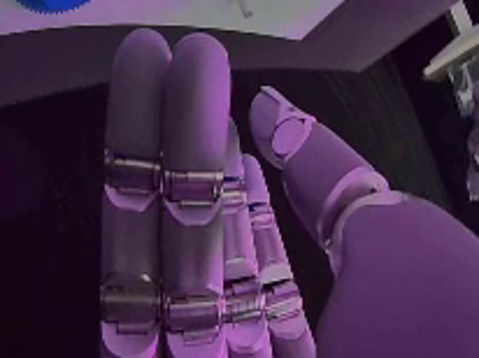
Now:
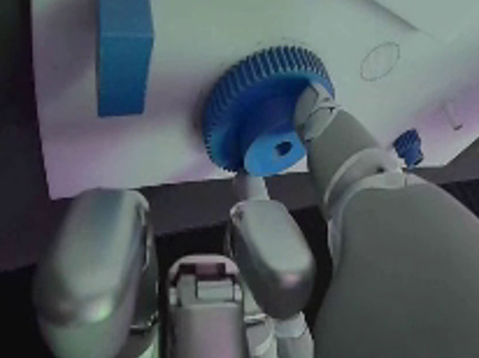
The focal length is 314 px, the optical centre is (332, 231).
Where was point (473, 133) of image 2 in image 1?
[322, 4]
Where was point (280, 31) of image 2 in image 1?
out of view
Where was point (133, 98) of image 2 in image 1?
out of view
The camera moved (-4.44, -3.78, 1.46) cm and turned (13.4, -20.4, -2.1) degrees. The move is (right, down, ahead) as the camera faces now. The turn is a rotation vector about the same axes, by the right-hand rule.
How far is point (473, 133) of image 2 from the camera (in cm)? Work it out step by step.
Match in image 1: (322, 4)
Lens distortion: too large to triangulate
Depth by eye ~ 32.2 cm
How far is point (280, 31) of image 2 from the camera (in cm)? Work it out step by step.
Match in image 1: out of view, so can't triangulate
Depth by eye ~ 10.2 cm
